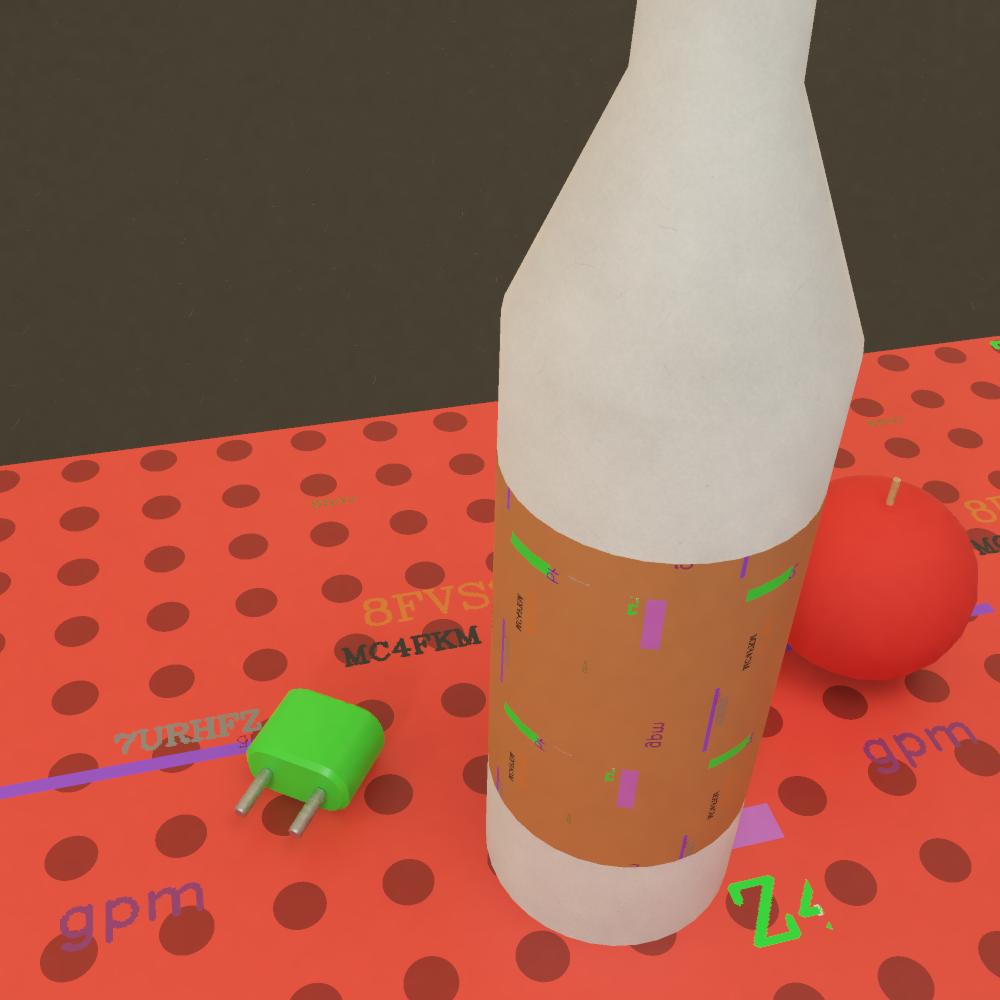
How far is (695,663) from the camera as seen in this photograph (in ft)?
0.844

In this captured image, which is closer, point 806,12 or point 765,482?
point 806,12

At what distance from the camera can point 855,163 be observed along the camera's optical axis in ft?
9.954

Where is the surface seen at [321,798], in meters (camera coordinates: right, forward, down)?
(-0.055, 0.355, 0.092)

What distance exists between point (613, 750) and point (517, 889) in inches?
3.30

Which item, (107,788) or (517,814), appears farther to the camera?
(107,788)

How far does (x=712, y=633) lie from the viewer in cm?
25.2

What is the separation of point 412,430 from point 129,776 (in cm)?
20.9

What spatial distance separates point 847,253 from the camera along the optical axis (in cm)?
263.9

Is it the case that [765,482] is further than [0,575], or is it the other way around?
[0,575]

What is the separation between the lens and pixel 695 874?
32.0cm

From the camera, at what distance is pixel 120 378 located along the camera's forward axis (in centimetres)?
217.3

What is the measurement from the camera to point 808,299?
21.4 centimetres

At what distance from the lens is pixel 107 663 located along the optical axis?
411 millimetres

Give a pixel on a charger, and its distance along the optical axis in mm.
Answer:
(312, 754), 355 mm

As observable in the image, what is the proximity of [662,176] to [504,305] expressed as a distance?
5.0 cm

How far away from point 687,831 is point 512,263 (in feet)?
7.685

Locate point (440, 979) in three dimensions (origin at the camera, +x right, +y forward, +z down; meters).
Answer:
(-0.017, 0.323, 0.135)
